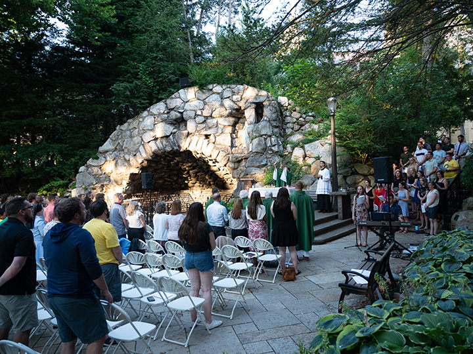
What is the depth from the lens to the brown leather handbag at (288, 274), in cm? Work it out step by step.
Opposite edges: (288, 266), (288, 281)
True span parallel to the image plane ~ 25.2 cm
Span in the image = 281 - 266 = 15 px
Focal length ~ 320 px
Depth = focal length * true span / span in the image = 320 * 25.2 / 15 = 537.6 cm
